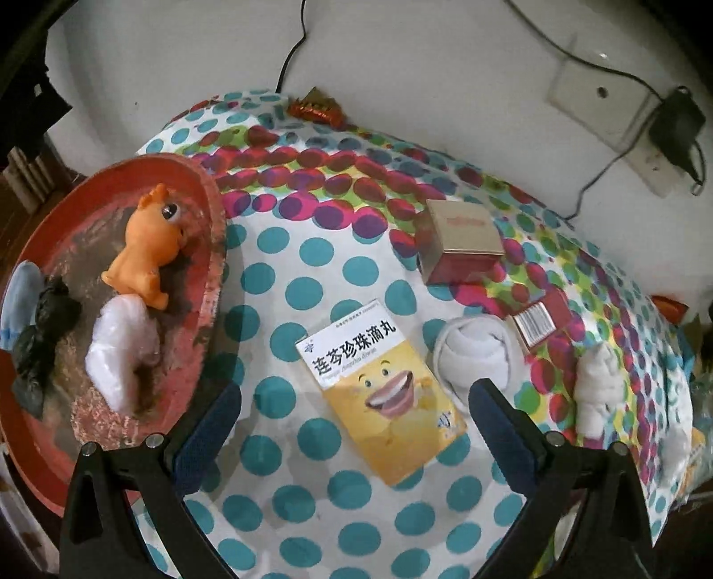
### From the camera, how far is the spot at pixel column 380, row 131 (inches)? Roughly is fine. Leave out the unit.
11

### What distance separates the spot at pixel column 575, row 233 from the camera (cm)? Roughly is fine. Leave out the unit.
23

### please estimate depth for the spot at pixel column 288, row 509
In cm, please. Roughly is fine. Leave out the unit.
12

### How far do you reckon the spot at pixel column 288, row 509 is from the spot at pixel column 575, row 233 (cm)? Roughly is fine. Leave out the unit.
37

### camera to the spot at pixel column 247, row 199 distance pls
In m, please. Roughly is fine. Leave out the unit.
0.21

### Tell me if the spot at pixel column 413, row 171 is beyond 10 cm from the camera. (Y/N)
Y

